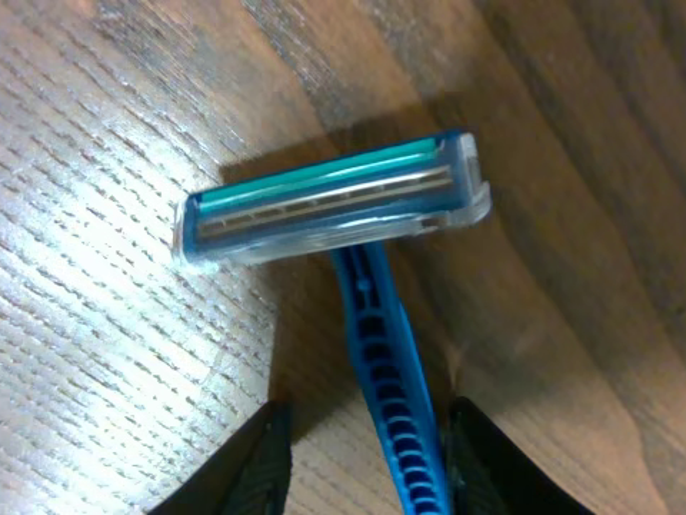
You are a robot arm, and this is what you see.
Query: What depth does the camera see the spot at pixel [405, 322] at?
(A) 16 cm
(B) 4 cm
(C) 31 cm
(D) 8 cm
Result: D
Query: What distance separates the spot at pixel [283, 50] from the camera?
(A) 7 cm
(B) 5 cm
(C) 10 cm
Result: A
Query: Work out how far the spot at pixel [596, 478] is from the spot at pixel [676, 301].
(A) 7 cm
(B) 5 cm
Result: B
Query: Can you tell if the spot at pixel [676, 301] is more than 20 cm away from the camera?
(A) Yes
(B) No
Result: B
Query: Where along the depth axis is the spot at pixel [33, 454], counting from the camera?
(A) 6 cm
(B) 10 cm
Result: B
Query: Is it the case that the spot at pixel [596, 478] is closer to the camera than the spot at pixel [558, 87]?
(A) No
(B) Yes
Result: A
